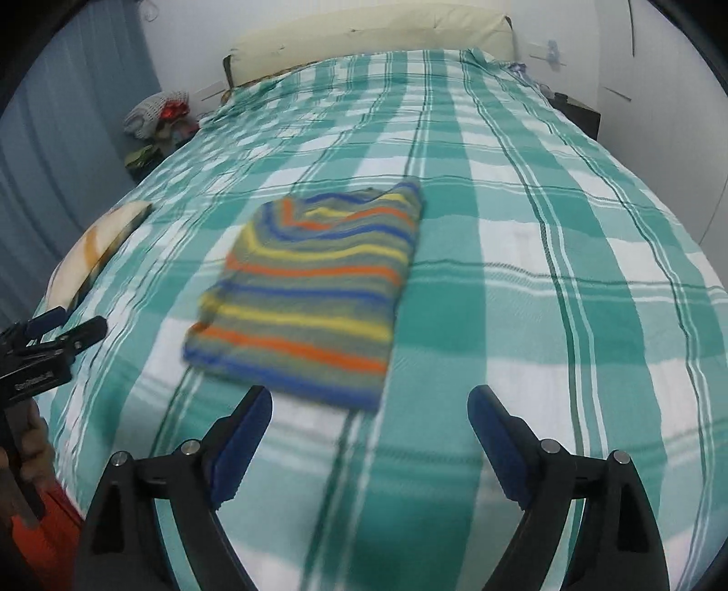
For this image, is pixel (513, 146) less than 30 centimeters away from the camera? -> no
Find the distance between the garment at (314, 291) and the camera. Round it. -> 24 centimeters.
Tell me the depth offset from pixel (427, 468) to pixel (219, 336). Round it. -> Around 7 centimeters deeper.
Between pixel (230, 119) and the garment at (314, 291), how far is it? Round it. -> That's roughly 149 centimeters.
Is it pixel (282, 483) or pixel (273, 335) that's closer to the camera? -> I'd say pixel (282, 483).
